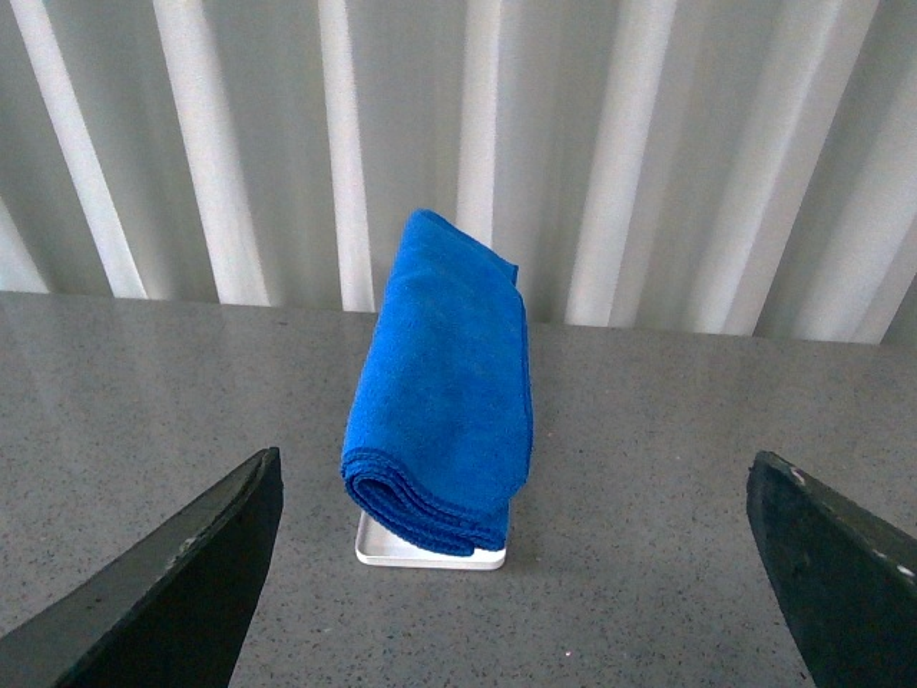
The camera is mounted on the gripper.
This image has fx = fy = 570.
In the direction the gripper is pointing, how far off is the towel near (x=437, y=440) in mm? Just the number. Answer: 172
How far apart sideways are the gripper tips and the towel, and in what direction in mm? Answer: 20 left
